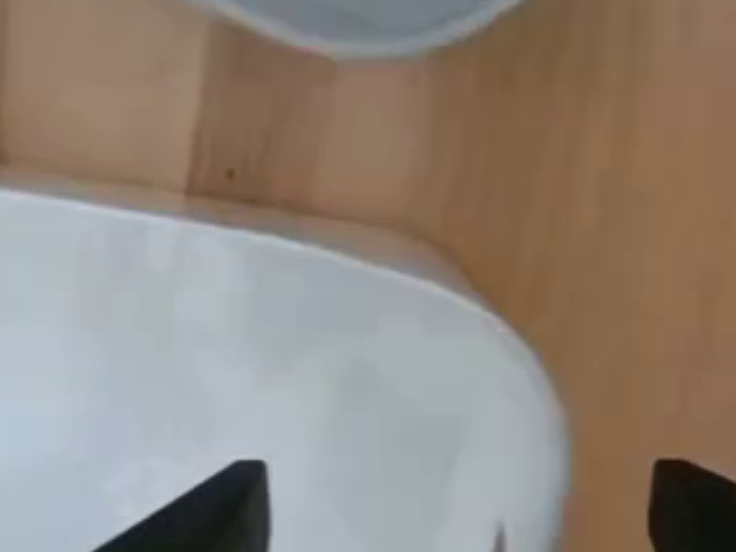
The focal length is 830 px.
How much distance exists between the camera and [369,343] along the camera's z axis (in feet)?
0.586

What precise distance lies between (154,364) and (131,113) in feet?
0.181

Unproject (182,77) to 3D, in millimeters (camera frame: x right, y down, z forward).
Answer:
(-38, -40, 176)

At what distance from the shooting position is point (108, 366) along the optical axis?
19.0 cm

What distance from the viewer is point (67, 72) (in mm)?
178

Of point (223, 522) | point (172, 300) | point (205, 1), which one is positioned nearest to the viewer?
point (223, 522)

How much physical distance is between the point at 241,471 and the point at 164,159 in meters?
0.098

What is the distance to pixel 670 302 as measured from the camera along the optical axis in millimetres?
177

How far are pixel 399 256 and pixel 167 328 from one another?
0.055 m

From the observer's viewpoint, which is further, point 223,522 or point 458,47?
point 458,47

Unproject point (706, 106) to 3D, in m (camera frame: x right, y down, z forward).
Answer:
(0.068, -0.034, 0.168)

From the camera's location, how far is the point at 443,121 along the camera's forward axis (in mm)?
173

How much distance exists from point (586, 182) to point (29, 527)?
0.155 meters

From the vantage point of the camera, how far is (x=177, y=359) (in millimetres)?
188

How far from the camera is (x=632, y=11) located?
6.53 inches

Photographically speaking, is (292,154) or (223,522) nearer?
(223,522)

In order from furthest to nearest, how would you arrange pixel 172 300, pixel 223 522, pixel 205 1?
pixel 172 300
pixel 205 1
pixel 223 522

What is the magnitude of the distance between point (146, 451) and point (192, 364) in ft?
0.084

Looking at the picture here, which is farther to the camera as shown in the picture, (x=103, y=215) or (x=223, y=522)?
(x=103, y=215)

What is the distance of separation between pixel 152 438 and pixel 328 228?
2.62 inches

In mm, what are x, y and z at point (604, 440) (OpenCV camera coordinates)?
(54, 38, 185)

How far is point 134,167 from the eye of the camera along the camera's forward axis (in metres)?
0.181

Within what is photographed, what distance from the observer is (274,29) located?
0.162 metres
